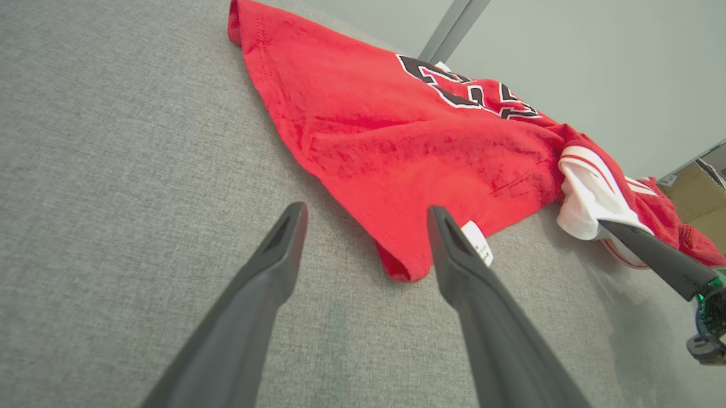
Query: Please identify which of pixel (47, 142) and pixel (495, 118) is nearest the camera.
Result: Pretty sure it's pixel (47, 142).
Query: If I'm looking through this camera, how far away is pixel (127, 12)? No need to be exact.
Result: The depth is 18 cm.
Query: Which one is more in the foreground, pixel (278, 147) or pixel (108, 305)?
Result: Pixel (108, 305) is in front.
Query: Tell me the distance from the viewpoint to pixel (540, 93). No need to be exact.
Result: About 76 cm from the camera.
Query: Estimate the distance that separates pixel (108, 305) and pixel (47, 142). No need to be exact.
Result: They're about 8 cm apart.
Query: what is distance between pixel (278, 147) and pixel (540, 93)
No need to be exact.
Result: About 82 cm, straight-line.
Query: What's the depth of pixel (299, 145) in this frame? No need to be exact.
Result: Approximately 17 cm.
